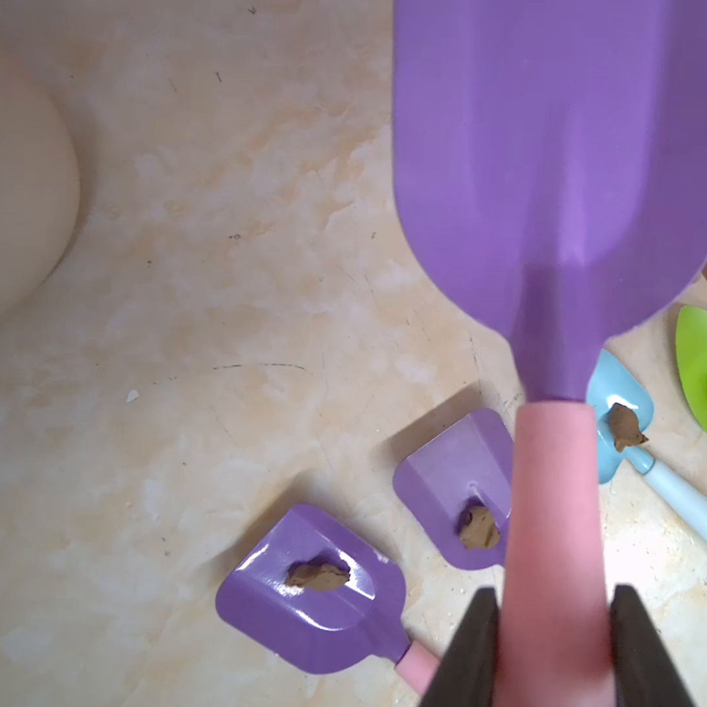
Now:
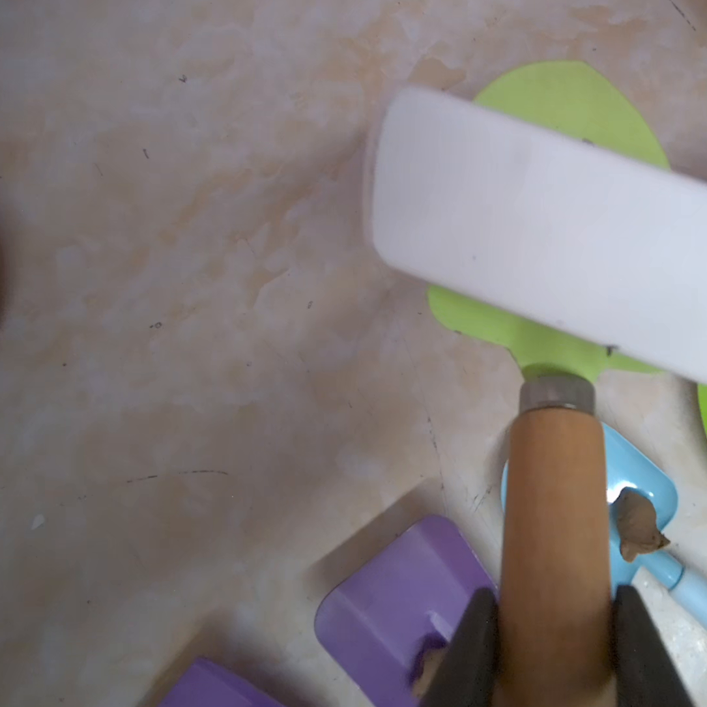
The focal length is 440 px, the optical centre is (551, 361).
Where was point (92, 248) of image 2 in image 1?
[170, 158]
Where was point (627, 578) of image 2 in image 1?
[613, 469]
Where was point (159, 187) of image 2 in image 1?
[233, 111]
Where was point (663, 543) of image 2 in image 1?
[643, 440]
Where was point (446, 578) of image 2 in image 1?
[488, 458]
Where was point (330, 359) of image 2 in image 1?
[391, 283]
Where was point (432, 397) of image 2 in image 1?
[474, 322]
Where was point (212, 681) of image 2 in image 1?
[304, 524]
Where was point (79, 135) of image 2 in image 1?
[151, 47]
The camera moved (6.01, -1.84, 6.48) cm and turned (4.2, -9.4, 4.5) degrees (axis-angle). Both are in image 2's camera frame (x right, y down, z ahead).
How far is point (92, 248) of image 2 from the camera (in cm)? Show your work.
In image 1: (170, 158)
Lens distortion: small, but non-square pixels can throw off triangulation
Depth by eye ≈ 23.5 cm
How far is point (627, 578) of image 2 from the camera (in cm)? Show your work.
In image 1: (613, 469)
Lens distortion: small, but non-square pixels can throw off triangulation
Depth by eye ≈ 22.2 cm
